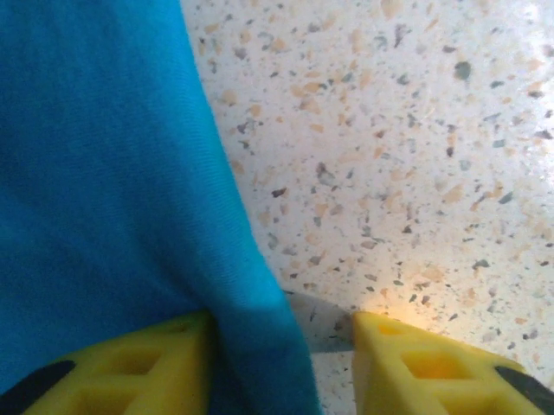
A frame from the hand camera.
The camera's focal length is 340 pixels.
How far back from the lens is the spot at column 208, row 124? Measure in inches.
It's roughly 3.0in from the lens.
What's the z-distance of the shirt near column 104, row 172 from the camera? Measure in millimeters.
It's about 79mm away.
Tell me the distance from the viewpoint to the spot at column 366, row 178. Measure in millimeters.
The camera is 79mm from the spot at column 366, row 178.
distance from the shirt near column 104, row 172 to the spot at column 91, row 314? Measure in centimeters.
roughly 4.0cm
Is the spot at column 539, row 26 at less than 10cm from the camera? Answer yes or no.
yes
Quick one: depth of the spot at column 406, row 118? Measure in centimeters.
7.4cm from the camera.
